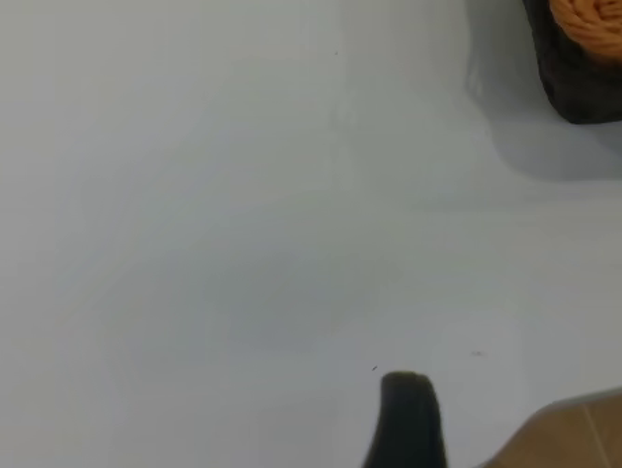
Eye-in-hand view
<question>distance from camera to point 269,112?</question>
<answer>Around 55.7 centimeters.</answer>
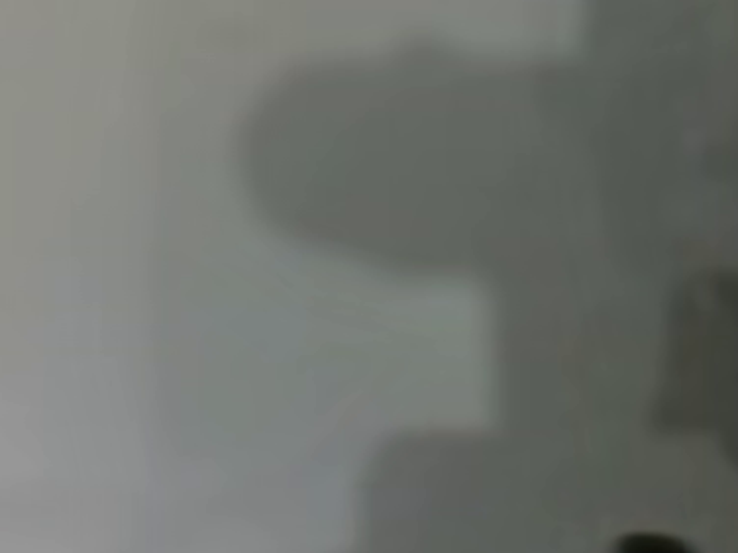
<question>distance from camera to point 415,542?</question>
<answer>Around 16.3 centimeters.</answer>
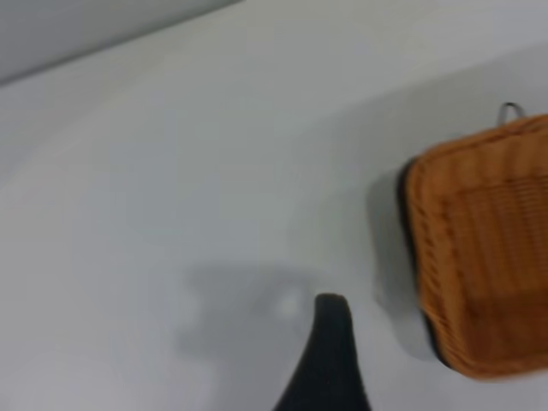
<question>distance from camera to point 168,215?</question>
<answer>Around 55.1 centimeters.</answer>
